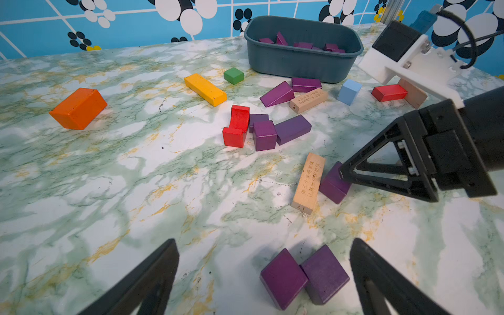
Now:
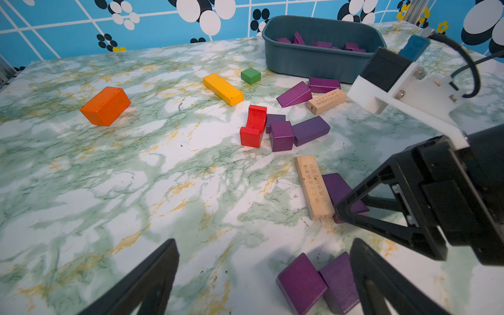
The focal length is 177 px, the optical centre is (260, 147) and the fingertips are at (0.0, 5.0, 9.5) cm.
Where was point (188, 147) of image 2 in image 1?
[170, 149]
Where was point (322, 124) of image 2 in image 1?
[304, 122]
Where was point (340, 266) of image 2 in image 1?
[320, 258]
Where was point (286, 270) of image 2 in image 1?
[269, 266]
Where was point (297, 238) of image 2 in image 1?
[280, 235]
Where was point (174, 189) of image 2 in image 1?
[155, 192]
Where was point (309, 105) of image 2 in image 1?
[291, 104]
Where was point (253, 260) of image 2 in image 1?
[237, 259]
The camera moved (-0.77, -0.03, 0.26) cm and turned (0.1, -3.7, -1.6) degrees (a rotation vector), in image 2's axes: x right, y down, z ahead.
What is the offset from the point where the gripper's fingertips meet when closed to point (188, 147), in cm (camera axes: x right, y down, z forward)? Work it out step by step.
Match in image 1: (170, 149)
Lens distortion: small
Corrected for the turn = (170, 149) rotated by (-0.1, 3.7, 1.6) degrees = (184, 147)
Shift in x = 184 - 188 = -4 px, too small to triangulate
Estimated depth ≈ 26.2 cm
Right of the camera = (x - centre x) * depth / focal length = (188 - 260) * 26.2 / 177 = -10.7 cm
Down from the camera = (y - centre y) * depth / focal length = (147 - 147) * 26.2 / 177 = 0.0 cm
Offset = (right, down, depth) - fingertips = (-10.7, 0.0, 26.2) - (0.0, 5.0, 9.5) = (-10.7, -5.0, 16.7) cm
If I closed now, would that point be between the fingertips? no
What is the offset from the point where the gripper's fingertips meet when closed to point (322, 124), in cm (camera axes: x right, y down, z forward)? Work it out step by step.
Match in image 1: (304, 122)
Lens distortion: small
Corrected for the turn = (304, 122) rotated by (-0.1, 3.7, 1.6) degrees = (317, 123)
Shift in x = 317 - 322 = -5 px, too small to triangulate
Estimated depth ≈ 27.8 cm
Right of the camera ≈ 9.8 cm
Down from the camera ≈ -3.4 cm
Offset = (right, down, depth) - fingertips = (9.8, -3.4, 27.8) - (0.0, 5.0, 9.5) = (9.8, -8.4, 18.3) cm
If I closed now, would that point be between the fingertips? no
